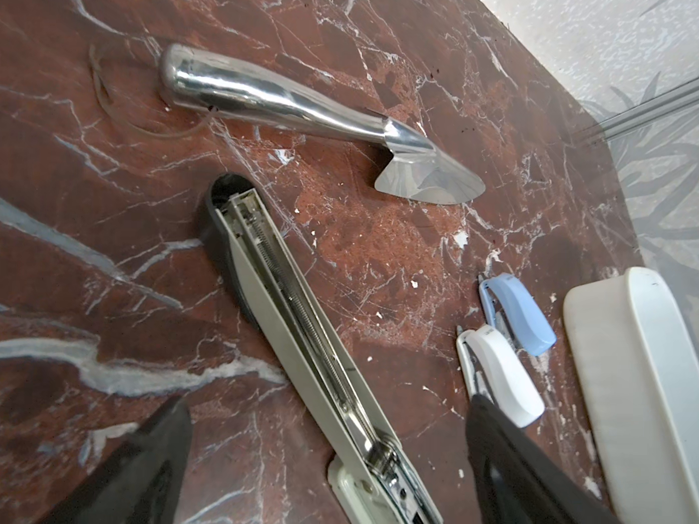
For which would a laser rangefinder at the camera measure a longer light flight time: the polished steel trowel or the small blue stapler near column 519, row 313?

The small blue stapler.

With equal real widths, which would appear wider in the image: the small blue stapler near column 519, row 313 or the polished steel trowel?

The polished steel trowel.

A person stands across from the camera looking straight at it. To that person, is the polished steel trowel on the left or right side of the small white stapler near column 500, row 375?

Right.

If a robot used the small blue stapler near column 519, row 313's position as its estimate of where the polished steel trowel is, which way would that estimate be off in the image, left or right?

Right.

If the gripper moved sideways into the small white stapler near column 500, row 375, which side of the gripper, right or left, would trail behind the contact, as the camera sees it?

Left.

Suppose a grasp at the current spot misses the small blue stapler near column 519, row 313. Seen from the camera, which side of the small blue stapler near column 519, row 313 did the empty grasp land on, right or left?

Left.

